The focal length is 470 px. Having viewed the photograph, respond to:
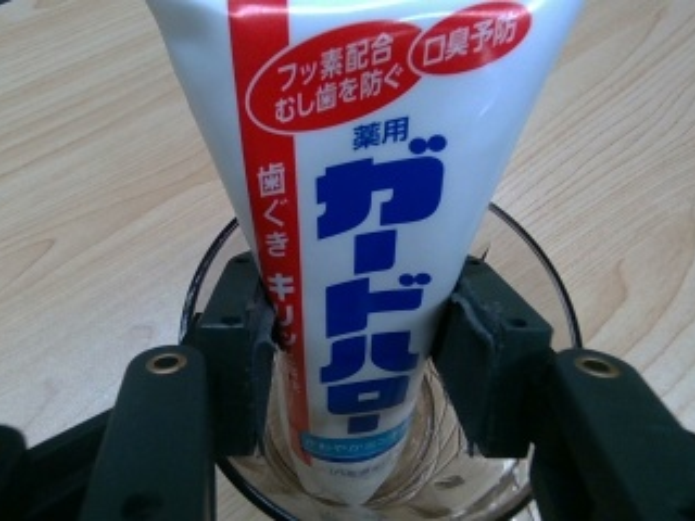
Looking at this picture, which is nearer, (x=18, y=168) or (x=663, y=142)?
(x=18, y=168)

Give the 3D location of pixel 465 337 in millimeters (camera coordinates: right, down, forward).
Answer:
(20, 13, 84)

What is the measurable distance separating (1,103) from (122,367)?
16.8 cm

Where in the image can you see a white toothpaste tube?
[368, 218]

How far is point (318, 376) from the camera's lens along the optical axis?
9.0 centimetres

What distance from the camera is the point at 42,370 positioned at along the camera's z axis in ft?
0.583

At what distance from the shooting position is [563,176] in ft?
0.786

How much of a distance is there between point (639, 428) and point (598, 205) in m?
0.198

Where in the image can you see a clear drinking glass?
(548, 296)

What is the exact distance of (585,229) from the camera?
227mm

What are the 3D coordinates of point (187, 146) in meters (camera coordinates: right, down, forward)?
(-0.081, -0.058, 0.231)

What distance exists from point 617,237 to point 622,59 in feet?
0.397

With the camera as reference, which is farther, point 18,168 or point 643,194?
point 643,194

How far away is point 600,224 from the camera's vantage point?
0.229 m

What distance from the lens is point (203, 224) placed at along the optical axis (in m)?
0.213

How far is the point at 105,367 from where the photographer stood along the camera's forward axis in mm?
180

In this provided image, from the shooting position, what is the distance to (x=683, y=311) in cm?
21.2

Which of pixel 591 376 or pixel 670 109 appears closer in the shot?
pixel 591 376

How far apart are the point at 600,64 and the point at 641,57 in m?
0.025
